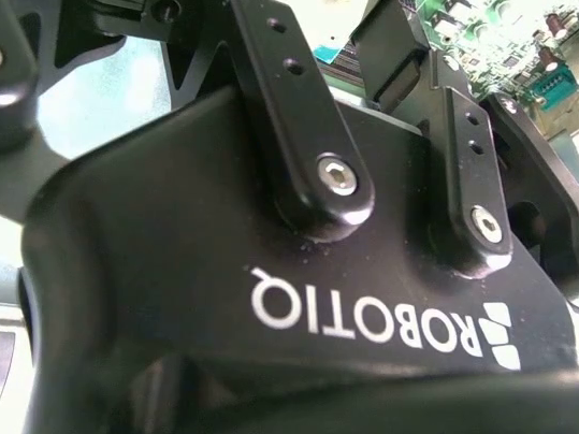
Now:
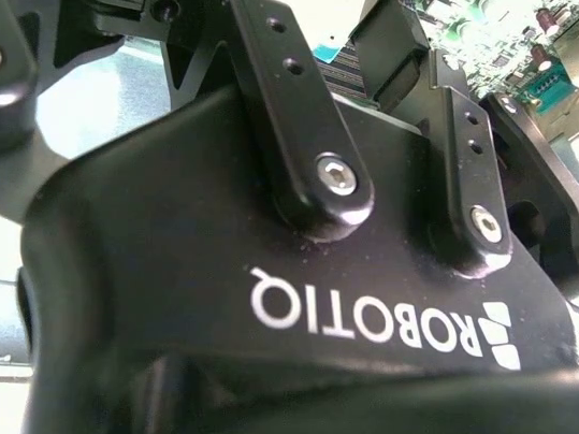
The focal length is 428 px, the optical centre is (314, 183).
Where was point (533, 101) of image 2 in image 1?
[537, 100]
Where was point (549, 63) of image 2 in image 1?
[555, 65]
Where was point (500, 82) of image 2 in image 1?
[508, 81]
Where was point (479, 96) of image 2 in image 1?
[485, 95]
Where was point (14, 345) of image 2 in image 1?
hidden
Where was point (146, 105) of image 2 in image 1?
hidden
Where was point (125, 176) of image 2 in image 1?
on the gripper
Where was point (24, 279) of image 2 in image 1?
on the gripper
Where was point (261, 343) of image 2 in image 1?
on the gripper
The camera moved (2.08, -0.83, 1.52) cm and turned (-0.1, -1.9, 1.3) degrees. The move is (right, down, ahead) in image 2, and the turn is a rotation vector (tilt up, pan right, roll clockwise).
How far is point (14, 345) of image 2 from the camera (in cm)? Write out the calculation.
Match in image 1: hidden, so can't triangulate
Depth by eye ≈ 12.5 cm
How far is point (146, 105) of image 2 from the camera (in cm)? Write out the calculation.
Match in image 1: hidden, so can't triangulate
Depth by eye ≈ 19.8 cm
